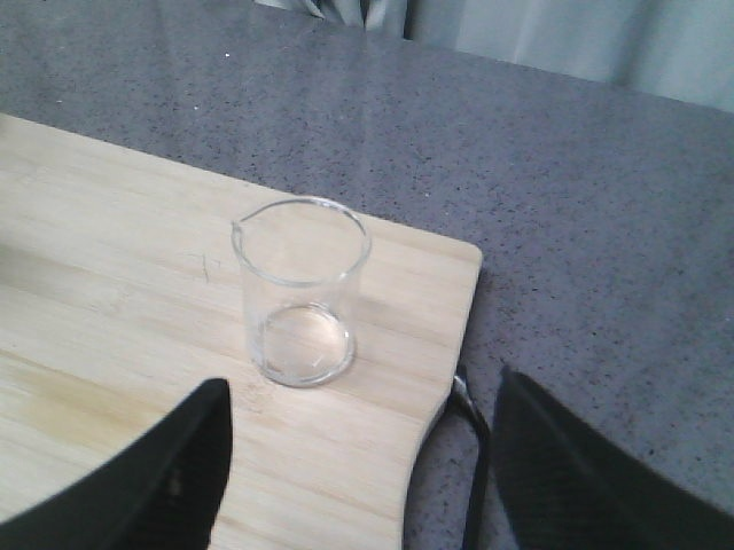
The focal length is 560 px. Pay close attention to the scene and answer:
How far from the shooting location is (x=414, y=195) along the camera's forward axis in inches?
14.34

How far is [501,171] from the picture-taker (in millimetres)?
398

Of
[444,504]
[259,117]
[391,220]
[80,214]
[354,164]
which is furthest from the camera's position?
[259,117]

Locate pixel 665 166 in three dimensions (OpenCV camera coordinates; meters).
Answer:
(0.223, -0.073, 0.428)

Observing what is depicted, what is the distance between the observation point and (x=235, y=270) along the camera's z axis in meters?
0.27

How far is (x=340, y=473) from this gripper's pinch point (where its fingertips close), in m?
0.09

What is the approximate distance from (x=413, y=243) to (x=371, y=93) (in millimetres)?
217

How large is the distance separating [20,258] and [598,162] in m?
0.38

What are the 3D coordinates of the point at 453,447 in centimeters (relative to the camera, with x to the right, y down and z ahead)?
(3.3, 7.5, 22.9)

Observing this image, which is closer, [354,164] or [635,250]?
[635,250]

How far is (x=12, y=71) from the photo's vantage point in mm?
427

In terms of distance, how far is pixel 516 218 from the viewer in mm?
357

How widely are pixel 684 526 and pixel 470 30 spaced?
0.57m

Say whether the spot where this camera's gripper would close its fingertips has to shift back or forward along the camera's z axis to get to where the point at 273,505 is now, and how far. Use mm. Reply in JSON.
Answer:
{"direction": "forward", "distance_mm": 68}

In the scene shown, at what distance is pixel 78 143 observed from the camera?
332 mm

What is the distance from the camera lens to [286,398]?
0.712ft

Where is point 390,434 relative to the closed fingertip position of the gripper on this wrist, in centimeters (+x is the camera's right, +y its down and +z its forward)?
(0.7, 3.2, 9.2)

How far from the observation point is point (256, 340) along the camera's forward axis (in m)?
0.22

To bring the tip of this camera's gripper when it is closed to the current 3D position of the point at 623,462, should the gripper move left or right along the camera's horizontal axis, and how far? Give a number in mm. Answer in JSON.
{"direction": "right", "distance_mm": 35}

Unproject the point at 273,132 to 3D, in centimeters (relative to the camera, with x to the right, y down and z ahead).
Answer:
(-7.0, -9.4, 40.4)

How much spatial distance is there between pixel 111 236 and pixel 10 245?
4.3cm

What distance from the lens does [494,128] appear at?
17.52 inches

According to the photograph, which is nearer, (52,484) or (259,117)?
(52,484)

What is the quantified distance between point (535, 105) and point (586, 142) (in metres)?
0.06

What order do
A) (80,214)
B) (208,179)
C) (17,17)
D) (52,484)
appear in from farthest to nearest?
(17,17), (208,179), (80,214), (52,484)

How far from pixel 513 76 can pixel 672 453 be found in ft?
1.26

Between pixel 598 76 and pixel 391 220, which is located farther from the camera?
pixel 598 76
